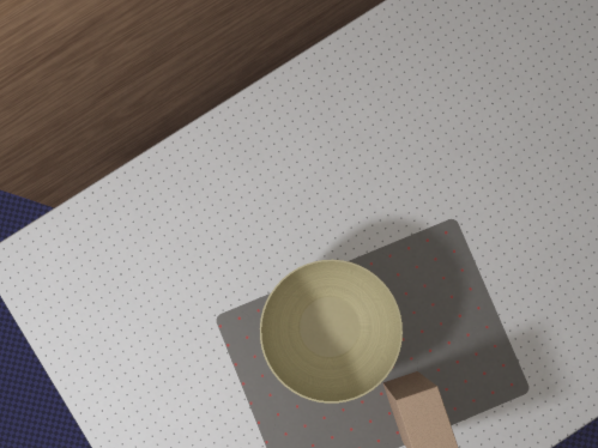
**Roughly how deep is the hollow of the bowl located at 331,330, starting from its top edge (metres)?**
about 0.087m

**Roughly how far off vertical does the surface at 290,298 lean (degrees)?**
about 39°

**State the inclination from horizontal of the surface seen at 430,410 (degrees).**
about 0°

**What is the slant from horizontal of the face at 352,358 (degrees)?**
about 41°

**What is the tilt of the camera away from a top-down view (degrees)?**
about 7°

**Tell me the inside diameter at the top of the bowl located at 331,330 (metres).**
about 0.168m

